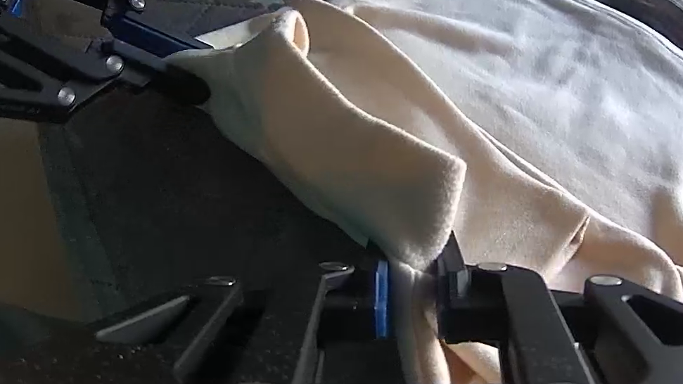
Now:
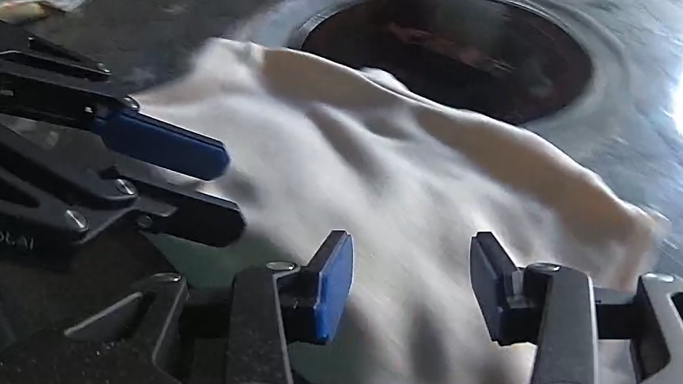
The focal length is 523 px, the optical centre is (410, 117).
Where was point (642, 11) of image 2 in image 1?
out of view
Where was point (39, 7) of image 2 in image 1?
out of view
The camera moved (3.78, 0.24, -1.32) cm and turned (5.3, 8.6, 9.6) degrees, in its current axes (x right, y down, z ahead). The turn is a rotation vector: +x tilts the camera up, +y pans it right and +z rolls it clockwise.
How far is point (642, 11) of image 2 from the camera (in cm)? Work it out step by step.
Match in image 1: out of view, so can't triangulate
Depth by eye ≈ 48.6 cm
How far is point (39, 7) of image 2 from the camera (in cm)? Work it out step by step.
Match in image 1: out of view, so can't triangulate
Depth by eye ≈ 42.7 cm
